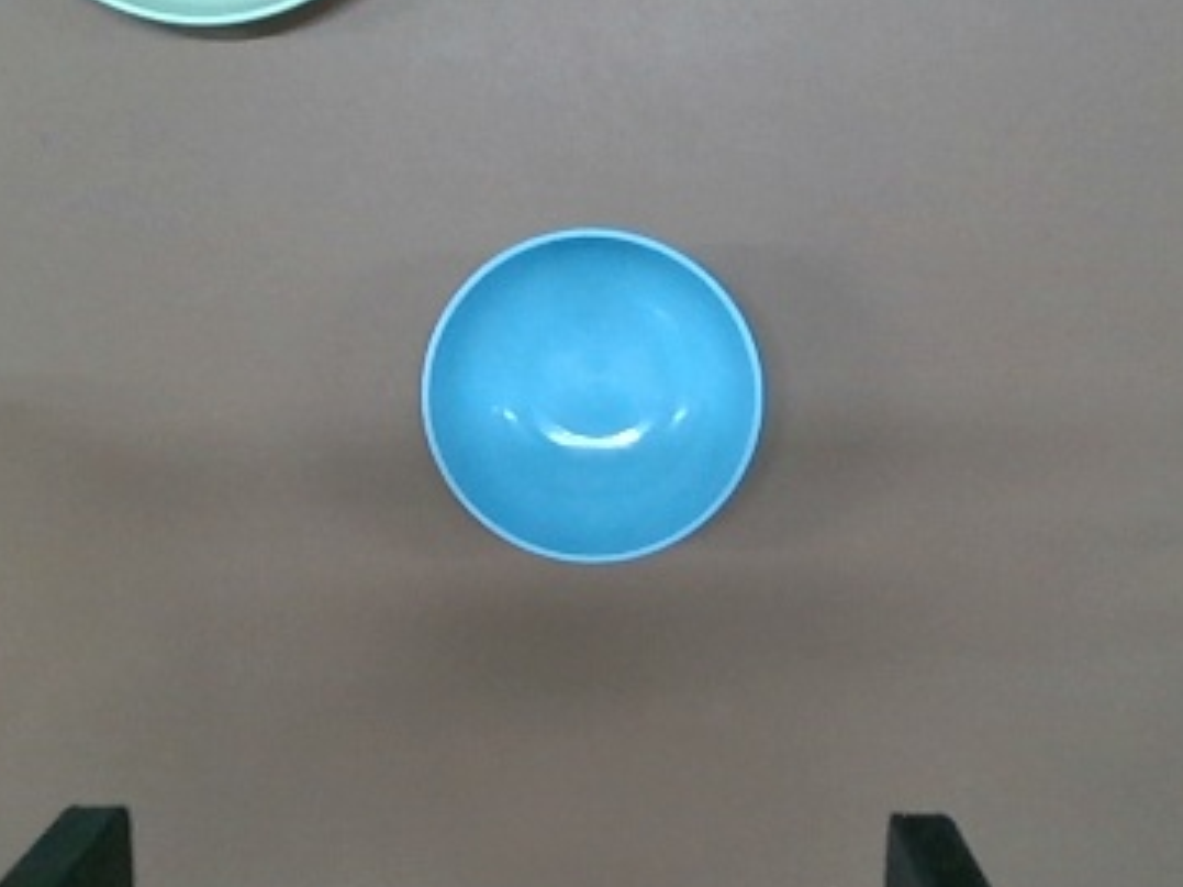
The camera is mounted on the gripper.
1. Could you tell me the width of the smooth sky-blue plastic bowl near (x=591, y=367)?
About 13.6 centimeters across.
